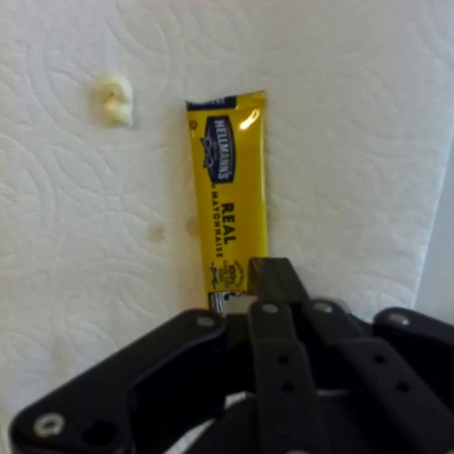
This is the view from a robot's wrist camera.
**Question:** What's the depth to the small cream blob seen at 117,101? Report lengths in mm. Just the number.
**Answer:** 170

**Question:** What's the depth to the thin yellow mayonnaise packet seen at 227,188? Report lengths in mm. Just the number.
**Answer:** 177

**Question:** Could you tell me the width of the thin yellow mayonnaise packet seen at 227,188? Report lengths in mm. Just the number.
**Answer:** 27

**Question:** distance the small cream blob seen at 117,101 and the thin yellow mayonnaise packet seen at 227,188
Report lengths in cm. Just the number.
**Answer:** 5.2

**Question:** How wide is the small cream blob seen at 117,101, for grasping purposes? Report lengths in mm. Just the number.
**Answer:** 12

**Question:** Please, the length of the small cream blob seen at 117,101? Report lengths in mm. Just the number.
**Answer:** 18

